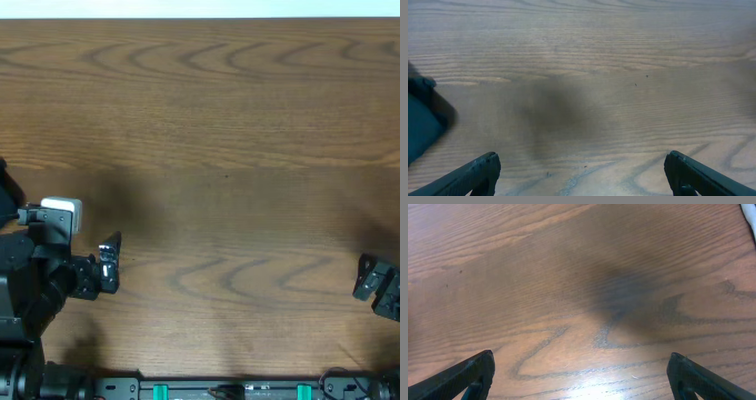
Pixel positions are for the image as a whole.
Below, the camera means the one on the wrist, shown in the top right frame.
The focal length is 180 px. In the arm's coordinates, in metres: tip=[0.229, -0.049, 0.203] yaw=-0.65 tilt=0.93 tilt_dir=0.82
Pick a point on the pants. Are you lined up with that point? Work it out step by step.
Pants: at (421, 128)
Where the gripper would land, going straight down: (564, 178)
Offset right in the picture ≈ -0.210 m
Offset up in the picture ≈ 0.060 m
Picture right, in the arm's axes = (cos(yaw), sin(yaw)) = (cos(-0.65), sin(-0.65)) = (0.796, -0.605)
Picture up, in the arm's axes = (-sin(yaw), cos(yaw)) = (0.605, 0.796)
Move = offset right × picture right + offset up × picture up = -0.210 × (0.796, -0.605) + 0.060 × (0.605, 0.796) = (-0.131, 0.175) m
Goal = tip + move = (0.229, -0.049) + (-0.131, 0.175) = (0.098, 0.126) m
Distance to move = √((-0.131)² + 0.175²) = 0.219 m
Lined up (within 0.02 m)? 0.219 ≥ 0.02, so no
